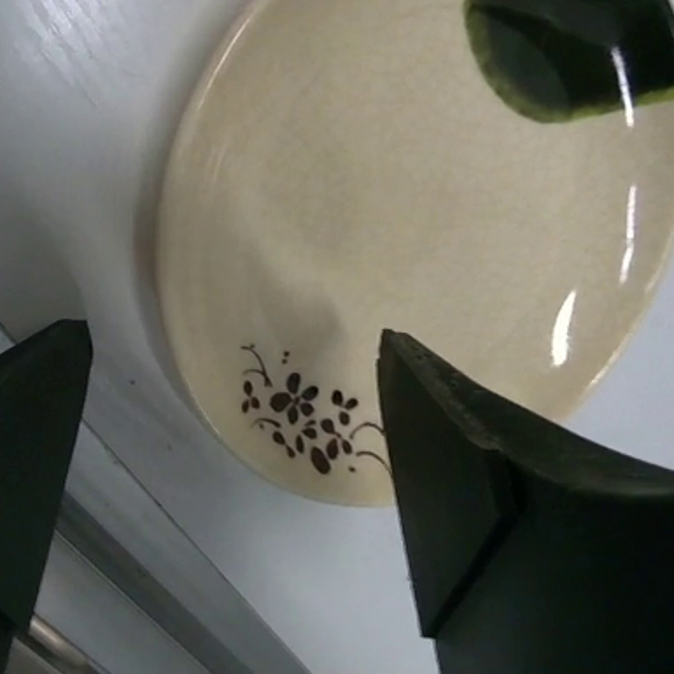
lateral correction for the cream plate located at (433, 146)	right 50 mm
